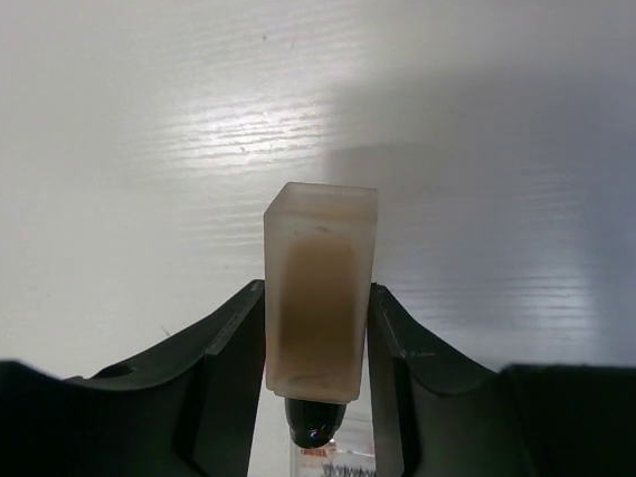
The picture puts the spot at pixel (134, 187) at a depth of 203 millimeters.
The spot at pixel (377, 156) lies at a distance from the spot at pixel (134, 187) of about 111 millimeters.
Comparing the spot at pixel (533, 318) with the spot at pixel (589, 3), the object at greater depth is the spot at pixel (533, 318).
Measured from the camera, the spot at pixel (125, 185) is 204 millimeters away.
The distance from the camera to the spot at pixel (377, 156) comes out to 178 millimeters.
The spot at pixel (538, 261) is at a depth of 181 millimeters.
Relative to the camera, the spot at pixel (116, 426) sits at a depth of 50 millimeters.
